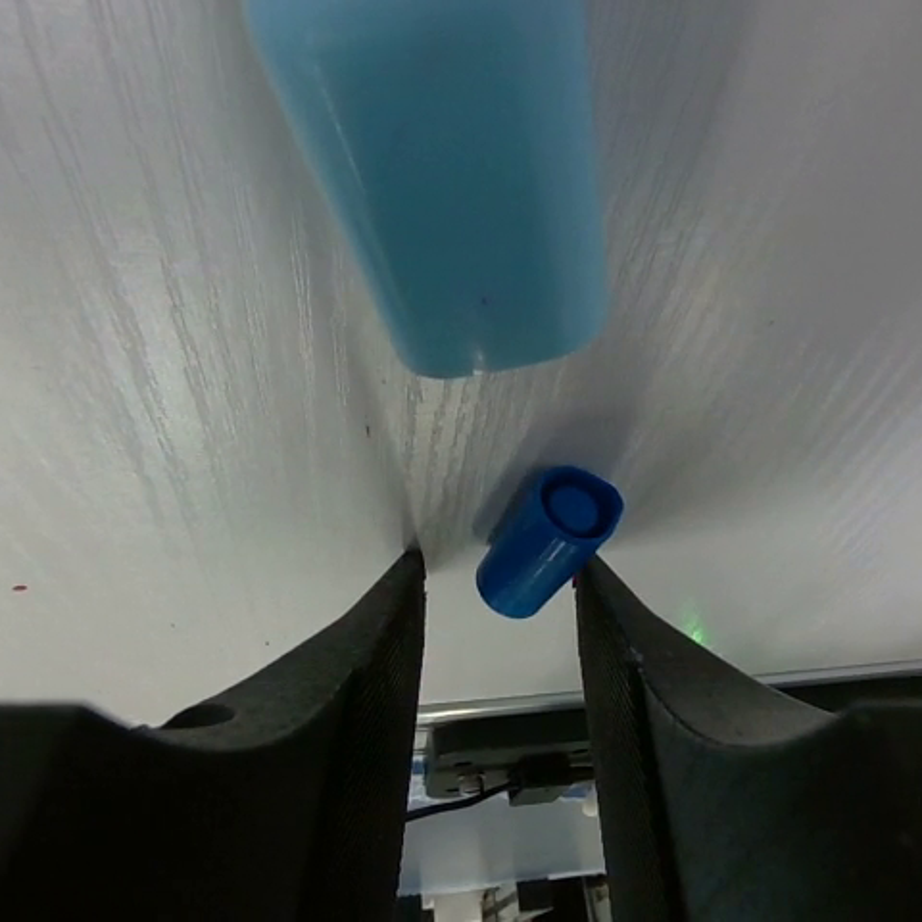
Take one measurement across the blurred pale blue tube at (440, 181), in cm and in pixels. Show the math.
True size: about 2.4 cm
Opposite edges: (324, 191), (596, 169)
Size in pixels = sqrt((596 - 324)^2 + (191 - 169)^2) = 273 px
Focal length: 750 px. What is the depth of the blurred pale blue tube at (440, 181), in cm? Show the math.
Depth = focal length * true size / size in pixels = 750 * 2.4 / 273 = 6.6 cm
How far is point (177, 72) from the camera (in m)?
0.07
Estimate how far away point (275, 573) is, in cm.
14.6
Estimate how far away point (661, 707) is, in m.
0.07
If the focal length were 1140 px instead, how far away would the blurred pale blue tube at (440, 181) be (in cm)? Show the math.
Depth = focal length * true size / size in pixels = 1140 * 2.4 / 273 = 10.0 cm
